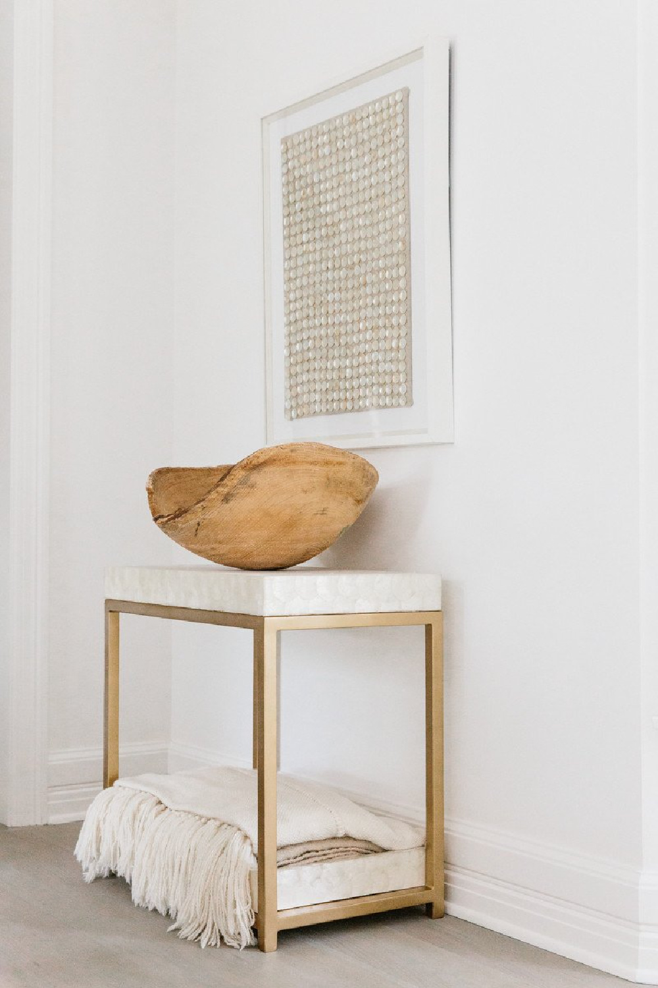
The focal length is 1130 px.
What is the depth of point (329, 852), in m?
1.931
